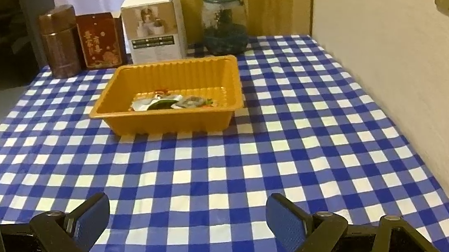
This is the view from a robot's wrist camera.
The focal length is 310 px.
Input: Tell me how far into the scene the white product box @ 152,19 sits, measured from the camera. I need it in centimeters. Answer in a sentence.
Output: Relative to the camera, the white product box @ 152,19 sits at a depth of 73.7 cm.
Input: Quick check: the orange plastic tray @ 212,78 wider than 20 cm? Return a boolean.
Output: true
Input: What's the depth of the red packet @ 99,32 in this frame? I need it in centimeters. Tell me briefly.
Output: The red packet @ 99,32 is at a depth of 79.3 cm.
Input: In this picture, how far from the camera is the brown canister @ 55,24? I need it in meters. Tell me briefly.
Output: The brown canister @ 55,24 sits 0.767 m from the camera.
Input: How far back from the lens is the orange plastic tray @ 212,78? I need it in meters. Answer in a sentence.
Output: Relative to the camera, the orange plastic tray @ 212,78 sits at a depth of 0.691 m.
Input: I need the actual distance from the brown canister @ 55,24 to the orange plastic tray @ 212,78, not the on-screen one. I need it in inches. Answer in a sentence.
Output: The orange plastic tray @ 212,78 lies at a distance from the brown canister @ 55,24 of about 18.0 in.
